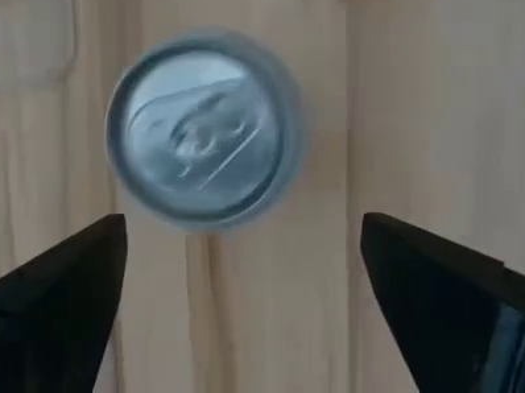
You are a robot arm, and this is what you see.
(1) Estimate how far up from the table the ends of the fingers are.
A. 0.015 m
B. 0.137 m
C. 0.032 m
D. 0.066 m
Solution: B.
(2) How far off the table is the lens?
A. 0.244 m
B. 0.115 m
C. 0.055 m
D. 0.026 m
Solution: A.
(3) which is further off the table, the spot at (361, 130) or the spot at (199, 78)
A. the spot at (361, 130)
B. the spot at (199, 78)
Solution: B.
